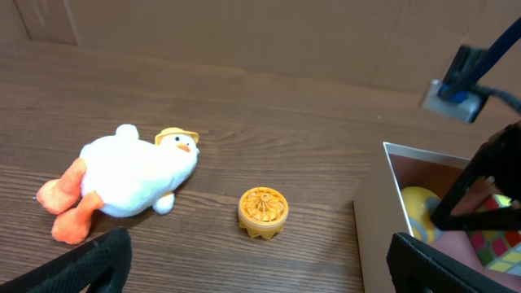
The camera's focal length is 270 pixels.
To align with the gripper, the duck must be shifted in the image frame to the right.
Horizontally in the image, the duck is, relative to the coloured puzzle cube at (496, 244), to the left.
Vertical direction in the photo, the duck to the coloured puzzle cube at (496, 244): down.
